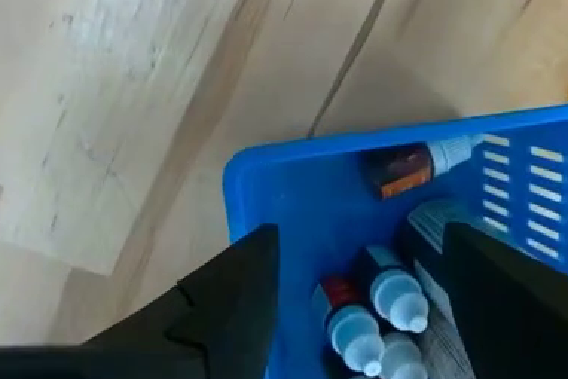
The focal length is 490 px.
### Relative to the gripper's fingertips, which is farther away, the blue basket at [528, 179] or the small bottle at [350, 324]?
blue basket

### Which horizontal direction in the frame leads the blue basket at [528, 179] to the white-capped bottle at [403, 376]?
left

### Going by the picture alone, is the white-capped bottle at [403, 376] up or down from the blue basket at [528, 179]? One word.
down

